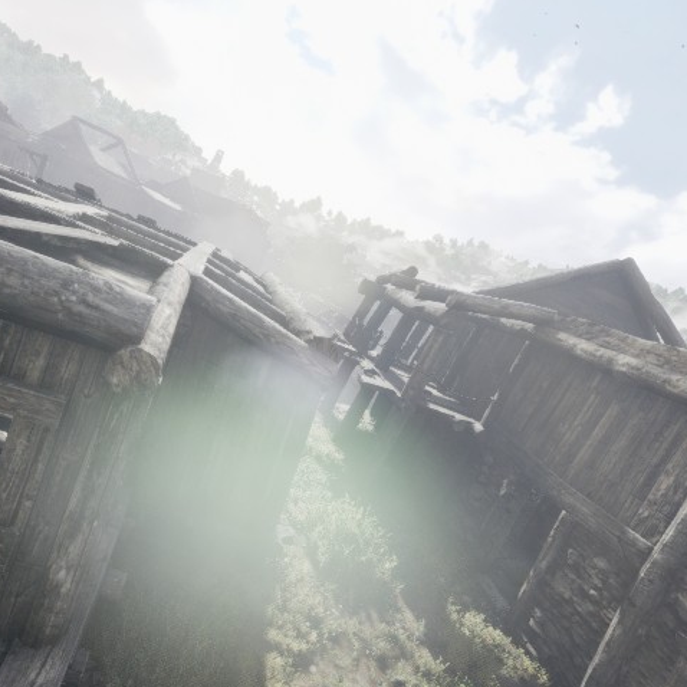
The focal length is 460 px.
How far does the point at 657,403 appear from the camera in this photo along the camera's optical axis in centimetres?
790

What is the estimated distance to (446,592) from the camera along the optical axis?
8.34 m

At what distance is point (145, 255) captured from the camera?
533cm

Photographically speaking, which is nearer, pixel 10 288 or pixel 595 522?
pixel 10 288

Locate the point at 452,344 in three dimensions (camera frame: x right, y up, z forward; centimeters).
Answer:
(326, 0, 1434)

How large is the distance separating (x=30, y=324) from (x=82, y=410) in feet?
2.52

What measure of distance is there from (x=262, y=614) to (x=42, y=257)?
5040mm

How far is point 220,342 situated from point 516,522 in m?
11.3

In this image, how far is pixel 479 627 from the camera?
7.95m

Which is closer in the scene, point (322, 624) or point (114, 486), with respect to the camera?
point (114, 486)

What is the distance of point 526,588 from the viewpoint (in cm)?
844

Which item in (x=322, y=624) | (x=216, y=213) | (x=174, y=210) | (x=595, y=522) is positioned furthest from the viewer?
(x=216, y=213)

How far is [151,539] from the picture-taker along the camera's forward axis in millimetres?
6226

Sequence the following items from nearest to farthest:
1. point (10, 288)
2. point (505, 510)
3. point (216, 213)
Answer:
point (10, 288), point (505, 510), point (216, 213)

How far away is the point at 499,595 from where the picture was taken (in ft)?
30.6

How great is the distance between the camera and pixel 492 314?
10580 mm

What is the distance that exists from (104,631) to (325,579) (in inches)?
137

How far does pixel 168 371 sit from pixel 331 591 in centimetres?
419

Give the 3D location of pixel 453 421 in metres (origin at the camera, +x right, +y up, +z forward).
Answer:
(2.50, -1.80, 10.96)

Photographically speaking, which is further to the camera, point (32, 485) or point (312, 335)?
point (312, 335)

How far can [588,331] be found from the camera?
32.0 ft

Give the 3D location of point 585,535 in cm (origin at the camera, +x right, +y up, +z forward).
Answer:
(392, -312, 797)

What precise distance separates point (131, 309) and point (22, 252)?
891 mm
